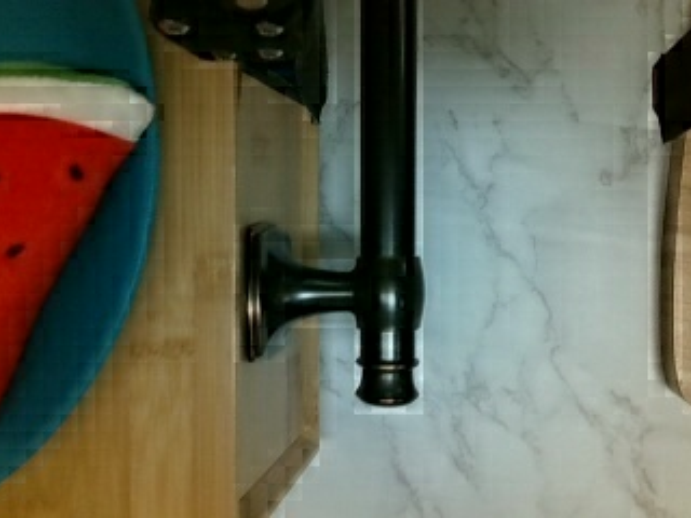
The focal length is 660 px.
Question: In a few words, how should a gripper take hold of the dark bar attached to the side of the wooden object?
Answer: Close the jaws around the bar.

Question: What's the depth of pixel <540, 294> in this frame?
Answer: 32.6 cm.

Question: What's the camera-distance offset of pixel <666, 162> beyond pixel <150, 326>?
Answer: 9.3 cm.

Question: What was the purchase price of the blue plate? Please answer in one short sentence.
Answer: The price of the blue plate cannot be determined from the photo.

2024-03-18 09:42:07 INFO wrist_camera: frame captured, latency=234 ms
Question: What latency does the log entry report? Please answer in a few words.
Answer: 234 ms

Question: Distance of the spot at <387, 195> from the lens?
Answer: 24.5 cm.

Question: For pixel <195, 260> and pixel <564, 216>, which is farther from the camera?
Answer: Pixel <564, 216>.

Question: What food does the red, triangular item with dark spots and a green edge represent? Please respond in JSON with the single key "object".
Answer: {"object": "watermelon slice"}

